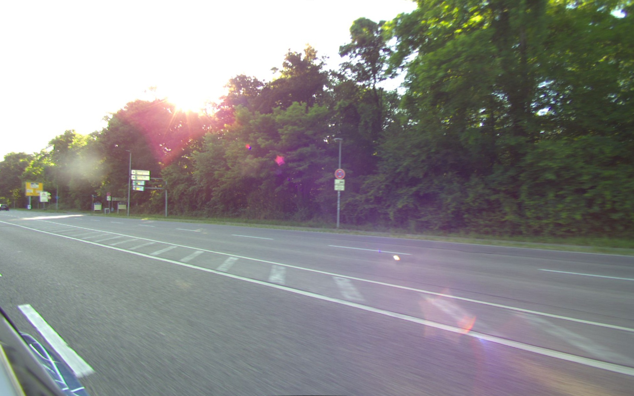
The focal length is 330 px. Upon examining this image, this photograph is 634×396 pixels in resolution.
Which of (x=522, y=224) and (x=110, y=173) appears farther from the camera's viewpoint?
(x=110, y=173)

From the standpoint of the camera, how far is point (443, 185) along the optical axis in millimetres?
16928

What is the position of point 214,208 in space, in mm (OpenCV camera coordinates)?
(-9633, 1136, 32566)

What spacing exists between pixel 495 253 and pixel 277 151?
16426 millimetres

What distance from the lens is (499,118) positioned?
68.9 feet

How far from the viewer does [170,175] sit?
120 feet

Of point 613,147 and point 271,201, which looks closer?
point 613,147

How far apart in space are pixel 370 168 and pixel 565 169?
10698 millimetres

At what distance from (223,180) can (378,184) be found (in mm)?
15695

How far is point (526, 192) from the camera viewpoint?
1420cm

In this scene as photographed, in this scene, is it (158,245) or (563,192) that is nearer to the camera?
(158,245)

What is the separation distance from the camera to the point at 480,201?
50.3 feet

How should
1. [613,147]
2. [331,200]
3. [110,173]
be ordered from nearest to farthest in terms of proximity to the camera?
[613,147]
[331,200]
[110,173]

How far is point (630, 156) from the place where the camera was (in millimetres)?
13983

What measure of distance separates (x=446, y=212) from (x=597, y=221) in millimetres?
5947

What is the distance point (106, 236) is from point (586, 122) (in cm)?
2455

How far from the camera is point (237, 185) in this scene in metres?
29.0

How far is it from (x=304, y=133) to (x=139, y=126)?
106 ft

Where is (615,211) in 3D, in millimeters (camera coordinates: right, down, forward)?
(11577, 544, 12584)

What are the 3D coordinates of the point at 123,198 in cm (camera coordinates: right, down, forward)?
(-3098, 25, 5421)

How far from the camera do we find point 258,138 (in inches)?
909

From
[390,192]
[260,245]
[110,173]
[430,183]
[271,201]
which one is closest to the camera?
[260,245]

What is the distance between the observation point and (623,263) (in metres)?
7.51
